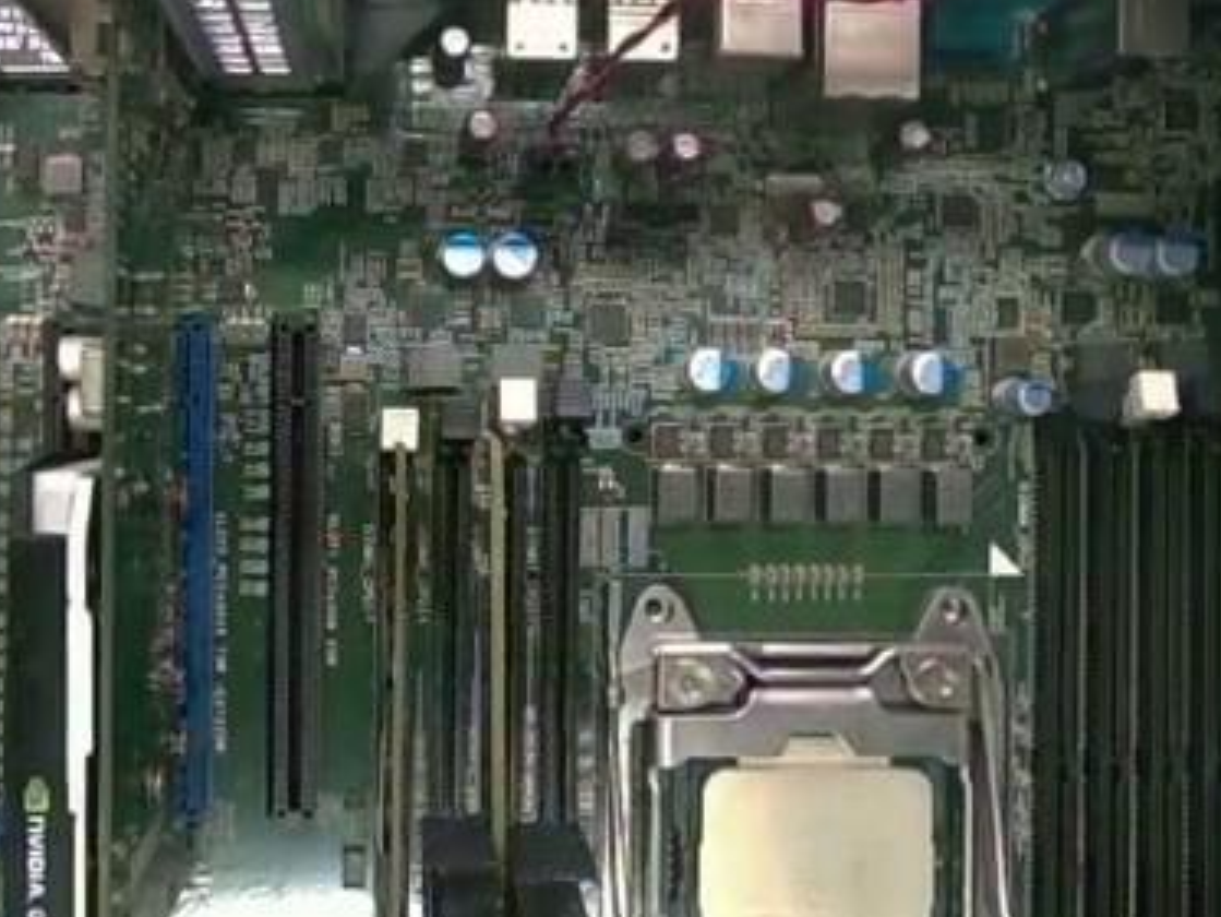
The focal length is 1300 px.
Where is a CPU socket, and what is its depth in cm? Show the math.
Position in the image: (806, 859)
Edge pixels: (606, 796), (1006, 801)
Size in the image = sqrt((1006 - 606)^2 + (801 - 796)^2) = 400 px
Actual size ≈ 7.4 cm
Depth = focal length * actual size / size in the image = 1300 * 7.4 / 400 = 24.1 cm
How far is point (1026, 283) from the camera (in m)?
0.246
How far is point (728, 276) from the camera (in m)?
0.245
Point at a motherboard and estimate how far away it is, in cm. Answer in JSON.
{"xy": [751, 280], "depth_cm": 24.5}
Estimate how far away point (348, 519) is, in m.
0.242
